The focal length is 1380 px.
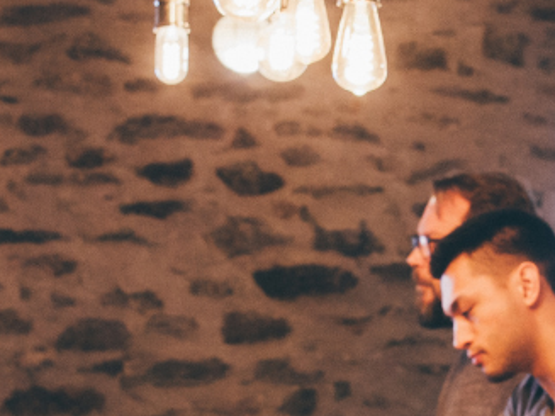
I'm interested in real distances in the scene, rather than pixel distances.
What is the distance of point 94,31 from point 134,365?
3.69ft

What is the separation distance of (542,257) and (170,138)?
2.06 m

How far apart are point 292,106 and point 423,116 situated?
1.50ft

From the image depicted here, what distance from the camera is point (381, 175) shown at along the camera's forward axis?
16.0 ft

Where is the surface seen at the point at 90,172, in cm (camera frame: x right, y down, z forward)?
(-61, -11, 481)

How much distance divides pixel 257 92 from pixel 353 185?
0.46 meters

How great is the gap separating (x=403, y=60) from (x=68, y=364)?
1541 mm

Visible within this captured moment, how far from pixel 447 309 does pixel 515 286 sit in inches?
8.2

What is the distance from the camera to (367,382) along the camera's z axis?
15.8 feet

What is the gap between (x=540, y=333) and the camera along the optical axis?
3.01 metres

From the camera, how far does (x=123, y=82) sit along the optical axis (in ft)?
15.8

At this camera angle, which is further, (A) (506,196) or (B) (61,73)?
(B) (61,73)

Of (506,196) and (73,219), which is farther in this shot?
(73,219)

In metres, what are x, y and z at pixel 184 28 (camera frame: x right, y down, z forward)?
(-0.19, -0.39, 3.11)

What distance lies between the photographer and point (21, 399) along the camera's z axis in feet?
15.6

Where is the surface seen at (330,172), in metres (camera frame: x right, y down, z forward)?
(0.19, -0.12, 4.86)

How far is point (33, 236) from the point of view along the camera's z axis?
479 cm

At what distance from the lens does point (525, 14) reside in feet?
16.2

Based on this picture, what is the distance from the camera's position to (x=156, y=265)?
15.8ft

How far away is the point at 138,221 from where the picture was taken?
190 inches
